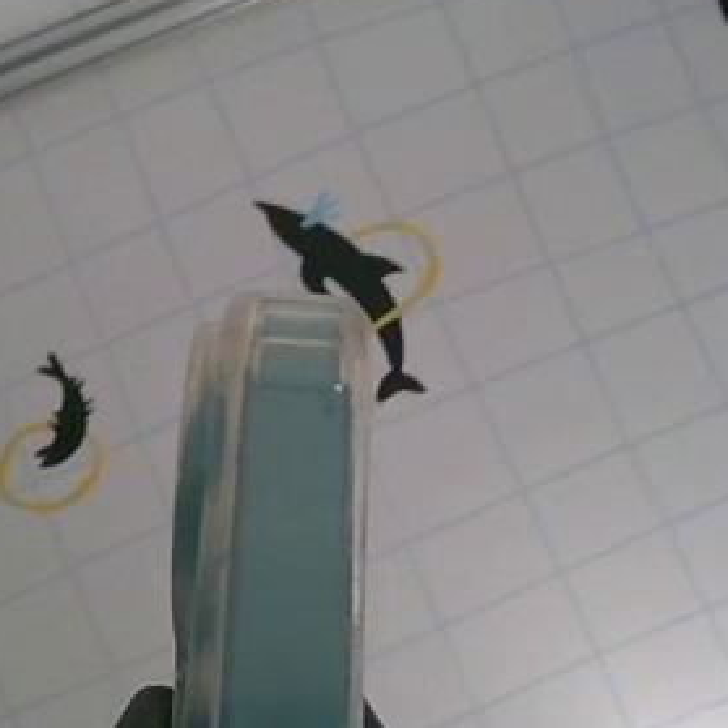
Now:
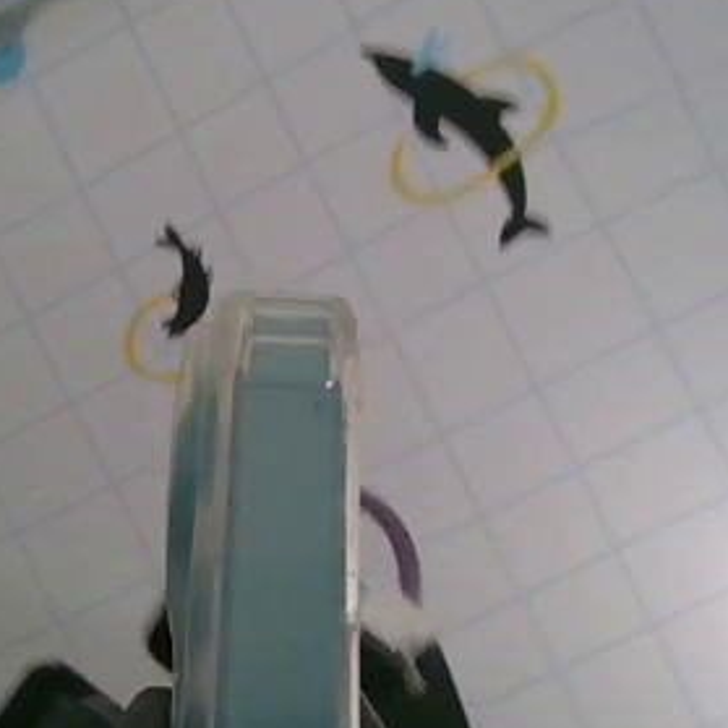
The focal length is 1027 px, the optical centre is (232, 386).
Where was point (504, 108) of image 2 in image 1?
[388, 267]
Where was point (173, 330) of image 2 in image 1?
[49, 458]
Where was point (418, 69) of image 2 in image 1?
[309, 222]
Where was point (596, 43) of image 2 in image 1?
[475, 215]
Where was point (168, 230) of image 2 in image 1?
[51, 359]
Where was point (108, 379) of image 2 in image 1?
out of view
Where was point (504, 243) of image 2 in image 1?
[381, 398]
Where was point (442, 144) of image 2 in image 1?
[326, 298]
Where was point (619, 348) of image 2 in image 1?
[486, 508]
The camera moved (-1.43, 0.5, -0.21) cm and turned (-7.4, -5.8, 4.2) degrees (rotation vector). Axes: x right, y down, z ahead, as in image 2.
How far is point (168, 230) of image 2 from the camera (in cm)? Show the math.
Same point in image 1: (51, 359)
Lens distortion: small
With the camera's turn undone = (51, 359) rotated by (7.4, 5.8, -4.2) degrees = (149, 236)
Disparity in x = 149 − 168 = -19 px
Pixels from centre = 149 − 232 = -83 px
Depth = (focal length × move right − pixels from centre × move ahead) ÷ disparity = (1027 × (-1.43) − (-83) × (-0.21)) ÷ (-19) = (-1468.61 − 17.43) ÷ (-19) = -1486.04 ÷ (-19) = 78.2 cm
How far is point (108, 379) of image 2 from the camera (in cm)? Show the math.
Same point in image 1: out of view, so can't triangulate
Depth by eye ≈ 78.5 cm
